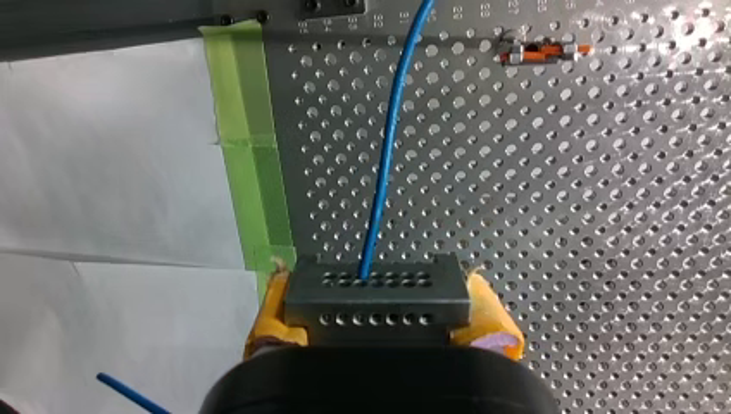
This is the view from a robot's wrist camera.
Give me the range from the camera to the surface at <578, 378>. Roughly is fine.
477 millimetres
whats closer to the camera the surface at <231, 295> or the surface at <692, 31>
The surface at <692, 31>
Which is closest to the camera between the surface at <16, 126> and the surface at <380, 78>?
The surface at <380, 78>
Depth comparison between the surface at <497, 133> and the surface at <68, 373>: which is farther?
The surface at <68, 373>
